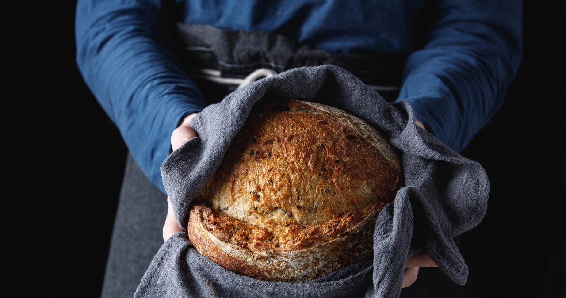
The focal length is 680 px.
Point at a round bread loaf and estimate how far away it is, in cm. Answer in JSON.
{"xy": [295, 193], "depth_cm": 69.7}
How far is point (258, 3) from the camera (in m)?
0.944
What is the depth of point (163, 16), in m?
1.030
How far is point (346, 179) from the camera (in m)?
0.705
